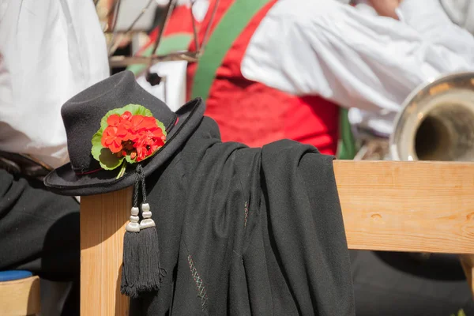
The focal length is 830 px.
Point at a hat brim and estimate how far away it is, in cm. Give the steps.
Position in the image: (108, 178)
Opposite edges: (61, 194), (203, 114)
Apparent size = √((203 - 61)² + (194 - 114)²) = 163 px
Actual size ≈ 27.5 cm
Distance = focal length × actual size / apparent size = 830 × 27.5 / 163 = 140.0 cm
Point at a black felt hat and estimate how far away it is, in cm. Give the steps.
Position in the image: (88, 124)
Opposite edges: (44, 179), (201, 99)
Apparent size = √((201 - 44)² + (179 - 99)²) = 176 px
Actual size ≈ 29.8 cm
Distance = focal length × actual size / apparent size = 830 × 29.8 / 176 = 140.5 cm
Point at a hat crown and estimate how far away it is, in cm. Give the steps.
Position in the image: (97, 107)
Opposite edges: (67, 140), (141, 88)
Apparent size = √((141 - 67)² + (140 - 88)²) = 90 px
Actual size ≈ 15.4 cm
Distance = focal length × actual size / apparent size = 830 × 15.4 / 90 = 142.0 cm
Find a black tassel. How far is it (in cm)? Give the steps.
Position in the image: (148, 246)
Opposite edges: (140, 166), (151, 291)
Apparent size = √((151 - 140)² + (291 - 166)²) = 125 px
Actual size ≈ 20.1 cm
Distance = focal length × actual size / apparent size = 830 × 20.1 / 125 = 133.5 cm
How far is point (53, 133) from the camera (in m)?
1.593
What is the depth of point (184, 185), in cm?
138.0
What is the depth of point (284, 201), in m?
1.333
